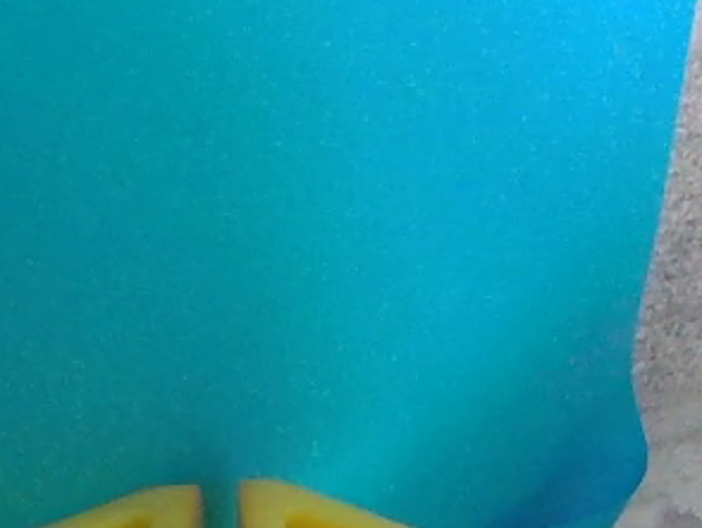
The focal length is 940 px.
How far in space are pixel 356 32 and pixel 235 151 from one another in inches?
0.60

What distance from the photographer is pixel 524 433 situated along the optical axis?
13.0 cm

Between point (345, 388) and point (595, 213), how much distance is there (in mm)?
39

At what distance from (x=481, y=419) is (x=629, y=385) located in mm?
32

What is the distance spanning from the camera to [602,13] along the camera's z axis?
0.337ft

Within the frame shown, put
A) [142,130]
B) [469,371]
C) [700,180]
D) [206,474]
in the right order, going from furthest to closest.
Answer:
[700,180], [469,371], [206,474], [142,130]

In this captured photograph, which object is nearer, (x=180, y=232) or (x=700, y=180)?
(x=180, y=232)

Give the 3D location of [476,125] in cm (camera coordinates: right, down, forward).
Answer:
(1.2, -1.4, 9.7)

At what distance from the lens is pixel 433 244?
0.10 m

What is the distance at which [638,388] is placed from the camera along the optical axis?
15.3cm

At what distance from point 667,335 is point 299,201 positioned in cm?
8.7

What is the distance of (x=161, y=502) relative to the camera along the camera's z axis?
83 mm

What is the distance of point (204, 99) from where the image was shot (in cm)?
7.3

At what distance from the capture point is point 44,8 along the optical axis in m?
0.06

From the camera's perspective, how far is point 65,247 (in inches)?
2.77

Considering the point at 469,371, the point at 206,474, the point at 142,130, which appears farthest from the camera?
the point at 469,371

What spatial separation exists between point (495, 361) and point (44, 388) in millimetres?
60

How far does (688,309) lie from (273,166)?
0.10 metres

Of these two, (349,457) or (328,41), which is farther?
(349,457)

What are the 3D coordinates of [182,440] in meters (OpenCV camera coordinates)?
(-0.016, 0.016, 0.088)

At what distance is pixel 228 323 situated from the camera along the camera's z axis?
8.5cm

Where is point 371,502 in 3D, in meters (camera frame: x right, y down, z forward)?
(0.002, 0.028, 0.113)
